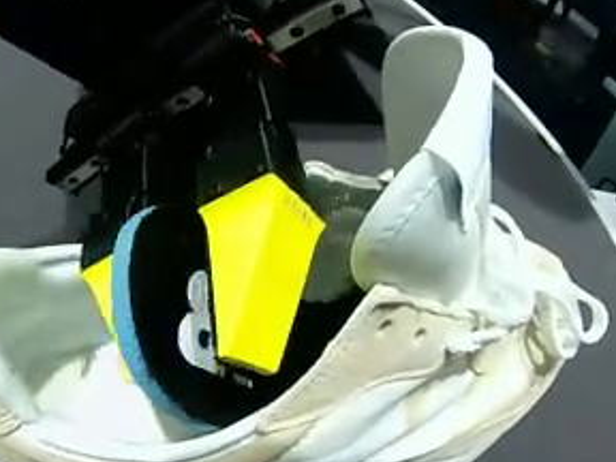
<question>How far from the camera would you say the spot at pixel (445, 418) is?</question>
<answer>15.1 centimetres</answer>
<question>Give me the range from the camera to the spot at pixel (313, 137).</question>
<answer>33.9 centimetres</answer>
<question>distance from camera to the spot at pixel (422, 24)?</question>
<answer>61.7 centimetres</answer>
